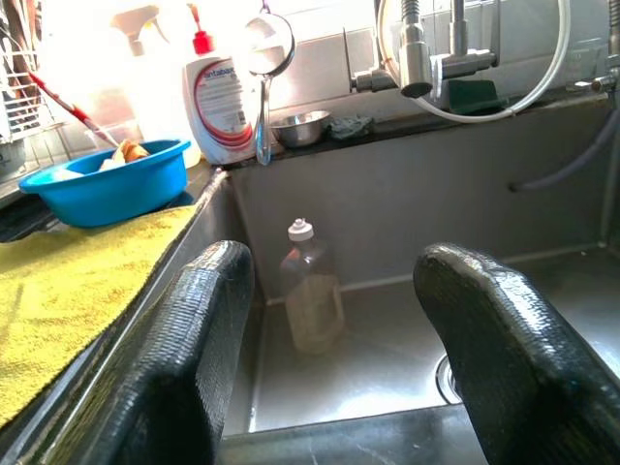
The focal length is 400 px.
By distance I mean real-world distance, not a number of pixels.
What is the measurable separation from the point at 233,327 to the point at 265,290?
20.07 inches

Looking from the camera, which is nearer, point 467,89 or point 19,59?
point 19,59

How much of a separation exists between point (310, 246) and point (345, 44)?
0.895 feet

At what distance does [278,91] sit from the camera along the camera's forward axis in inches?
21.21

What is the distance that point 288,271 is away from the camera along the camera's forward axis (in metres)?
0.464

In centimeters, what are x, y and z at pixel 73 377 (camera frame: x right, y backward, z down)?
(-11.2, -18.4, 7.0)

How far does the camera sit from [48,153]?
20.96 inches

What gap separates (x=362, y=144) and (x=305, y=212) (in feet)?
0.396

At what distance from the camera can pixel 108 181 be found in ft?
1.145

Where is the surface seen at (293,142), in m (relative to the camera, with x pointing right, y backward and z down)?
(-0.024, -0.514, -0.112)

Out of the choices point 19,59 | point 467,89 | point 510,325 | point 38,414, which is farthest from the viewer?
point 467,89

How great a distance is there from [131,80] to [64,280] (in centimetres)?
32.6

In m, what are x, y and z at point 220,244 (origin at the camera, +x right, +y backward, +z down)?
(-0.022, -0.097, 0.004)

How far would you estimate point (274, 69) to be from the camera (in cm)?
50.7

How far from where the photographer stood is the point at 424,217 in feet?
1.830

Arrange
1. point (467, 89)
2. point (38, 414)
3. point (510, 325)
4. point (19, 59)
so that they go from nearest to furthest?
point (510, 325)
point (38, 414)
point (19, 59)
point (467, 89)

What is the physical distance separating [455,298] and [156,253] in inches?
10.26

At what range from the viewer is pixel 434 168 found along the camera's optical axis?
52.7 cm

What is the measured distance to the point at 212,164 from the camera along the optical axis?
1.718ft

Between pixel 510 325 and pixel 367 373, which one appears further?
pixel 367 373

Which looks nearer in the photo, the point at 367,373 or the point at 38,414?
the point at 38,414

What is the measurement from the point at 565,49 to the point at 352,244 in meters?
0.376

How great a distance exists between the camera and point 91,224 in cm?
37.2
